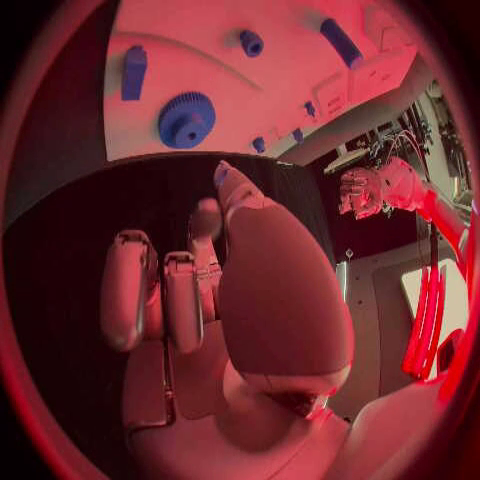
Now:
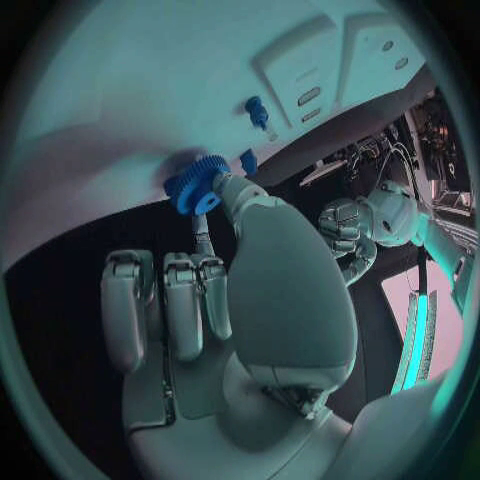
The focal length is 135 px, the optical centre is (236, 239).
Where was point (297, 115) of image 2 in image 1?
[326, 111]
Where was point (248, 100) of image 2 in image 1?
[306, 102]
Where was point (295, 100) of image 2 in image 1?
[327, 103]
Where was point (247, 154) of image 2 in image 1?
[298, 131]
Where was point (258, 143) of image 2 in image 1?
[304, 125]
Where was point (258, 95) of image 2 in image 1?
[310, 100]
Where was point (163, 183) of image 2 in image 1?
[254, 139]
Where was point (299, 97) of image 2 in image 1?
[329, 101]
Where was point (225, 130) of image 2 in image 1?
[293, 115]
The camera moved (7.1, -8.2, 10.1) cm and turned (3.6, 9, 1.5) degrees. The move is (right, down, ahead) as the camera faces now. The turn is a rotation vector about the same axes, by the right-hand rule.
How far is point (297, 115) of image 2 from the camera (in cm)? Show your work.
Same point in image 1: (326, 111)
Lens distortion: too large to triangulate
Depth by eye: about 10.6 cm
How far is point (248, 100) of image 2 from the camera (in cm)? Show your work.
Same point in image 1: (306, 102)
Lens distortion: too large to triangulate
Depth by eye: about 8.0 cm
